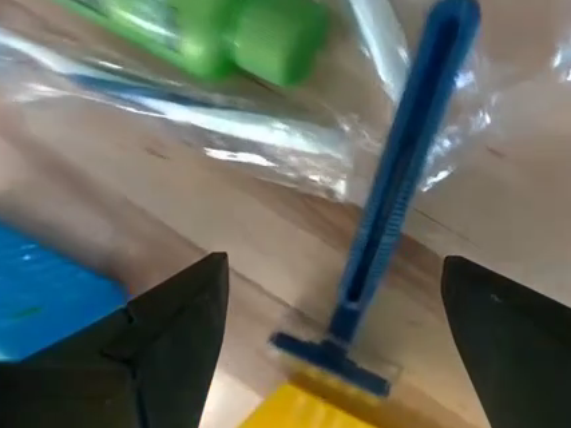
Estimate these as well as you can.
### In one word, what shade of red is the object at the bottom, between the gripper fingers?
Yellow

### how far away is pixel (261, 67) from the camera in this shot
In cm, please.
10.5cm

### Which is the far one, the green bottle located at (205, 16) or pixel (351, 197)?
Pixel (351, 197)

### Distance of the blue razor located at (397, 191) from the lens, in cm?
11.4cm

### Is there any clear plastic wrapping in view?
Yes, there is.

### Is pixel (333, 15) set back farther from the camera than pixel (78, 66)? (Y/N)
N

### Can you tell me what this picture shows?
A close-up view between two black gripper fingers shows a blue razor on a wooden surface, surrounded by a green bottle, items in clear plastic wrapping, and blue and yellow objects.

